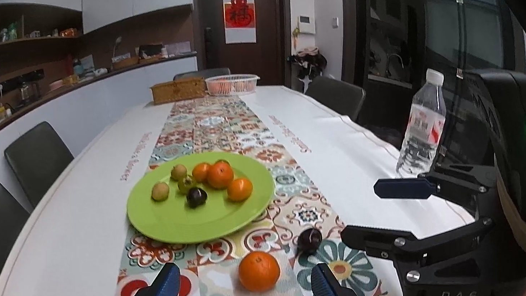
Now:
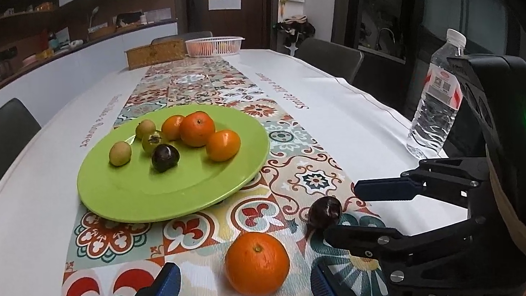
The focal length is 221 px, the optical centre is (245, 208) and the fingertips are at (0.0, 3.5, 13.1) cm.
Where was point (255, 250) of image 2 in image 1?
[256, 261]
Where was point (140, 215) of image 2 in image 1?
[179, 238]
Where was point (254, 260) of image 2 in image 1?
[256, 267]
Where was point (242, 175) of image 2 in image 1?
[253, 211]
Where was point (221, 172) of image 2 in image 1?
[238, 209]
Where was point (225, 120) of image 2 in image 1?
[242, 167]
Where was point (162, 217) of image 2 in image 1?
[195, 240]
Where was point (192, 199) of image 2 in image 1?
[217, 228]
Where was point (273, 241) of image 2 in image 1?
[270, 257]
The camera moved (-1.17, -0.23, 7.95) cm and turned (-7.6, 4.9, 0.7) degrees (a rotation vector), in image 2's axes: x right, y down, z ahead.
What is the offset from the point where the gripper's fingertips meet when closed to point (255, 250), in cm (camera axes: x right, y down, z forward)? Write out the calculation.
Same point in image 1: (256, 261)
Lens distortion: small
Without the rotation = (256, 261) rotated by (7.6, -4.9, -0.7) degrees = (237, 231)
Shift in y = 231 - 250 = -19 px
Pixels from centre = 231 - 208 = 23 px
Depth = (focal length * move down - pixels from centre * move ahead) / shift = (221 * (-0.23) - 23 * 7.95) / (-19) = (-50.83 - 182.85) / (-19) = -233.68 / (-19) = 12.3 cm
Right of the camera = (x - centre x) * depth / focal length = (255 - 245) * 12.3 / 221 = 0.6 cm
Down from the camera = (y - centre y) * depth / focal length = (250 - 208) * 12.3 / 221 = 2.3 cm
Offset = (right, down, depth) - fingertips = (0.6, 2.3, 12.3) - (0.0, 3.5, 13.1) = (0.6, -1.2, -0.8) cm
Between the fingers? maybe
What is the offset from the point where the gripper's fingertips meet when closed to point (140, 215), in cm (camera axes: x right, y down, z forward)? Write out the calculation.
Same point in image 1: (179, 238)
Lens distortion: too large to triangulate
Estimated depth ~ 15.5 cm
Right of the camera ~ -8.0 cm
Down from the camera ~ 0.5 cm
Offset = (right, down, depth) - fingertips = (-8.0, 0.5, 15.5) - (0.0, 3.5, 13.1) = (-8.0, -3.0, 2.4) cm
Between the fingers? no
